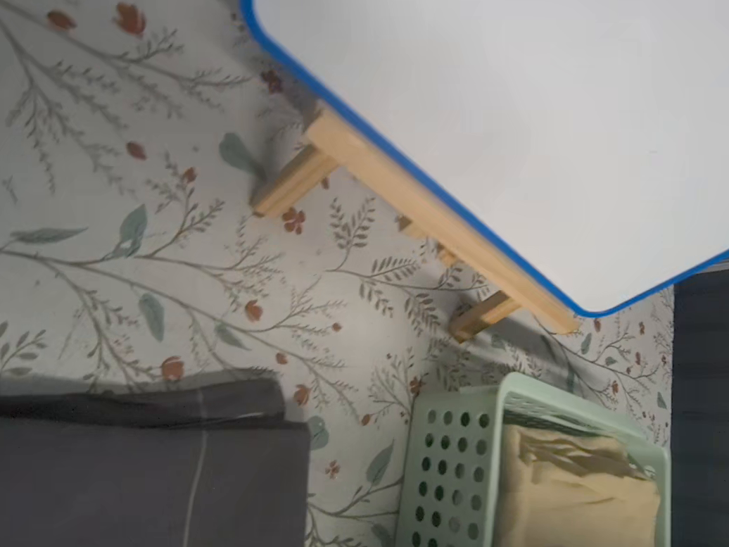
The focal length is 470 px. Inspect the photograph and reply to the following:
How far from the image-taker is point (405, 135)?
9.30 inches

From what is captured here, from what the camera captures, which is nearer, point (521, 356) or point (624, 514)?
point (624, 514)

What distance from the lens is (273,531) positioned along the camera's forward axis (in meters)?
0.26

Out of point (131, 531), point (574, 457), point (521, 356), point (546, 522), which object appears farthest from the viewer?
point (521, 356)

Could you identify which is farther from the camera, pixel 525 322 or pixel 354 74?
pixel 525 322

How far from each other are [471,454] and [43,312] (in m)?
0.23

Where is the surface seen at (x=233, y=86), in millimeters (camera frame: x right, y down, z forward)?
(-76, -102, 287)

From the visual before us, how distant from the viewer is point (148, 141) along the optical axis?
25.1 cm

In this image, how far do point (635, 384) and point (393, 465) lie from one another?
39.6 cm

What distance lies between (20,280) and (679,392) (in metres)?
0.79

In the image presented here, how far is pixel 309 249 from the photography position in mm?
303

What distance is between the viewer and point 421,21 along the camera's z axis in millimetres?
199

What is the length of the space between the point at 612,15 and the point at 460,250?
12.1cm

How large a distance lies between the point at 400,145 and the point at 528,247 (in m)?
0.11

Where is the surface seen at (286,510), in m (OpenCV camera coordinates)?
(-0.045, 0.128, 0.265)

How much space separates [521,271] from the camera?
29.3 centimetres

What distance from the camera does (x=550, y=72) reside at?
214 millimetres

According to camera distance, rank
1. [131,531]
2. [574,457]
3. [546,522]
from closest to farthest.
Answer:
1. [131,531]
2. [546,522]
3. [574,457]

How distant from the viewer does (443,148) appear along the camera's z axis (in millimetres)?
242

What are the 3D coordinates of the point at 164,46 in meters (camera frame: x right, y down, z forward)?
(-0.108, -0.114, 0.265)

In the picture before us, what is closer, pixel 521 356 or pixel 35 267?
pixel 35 267

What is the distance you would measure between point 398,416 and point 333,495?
0.07 metres

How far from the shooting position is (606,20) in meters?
0.20
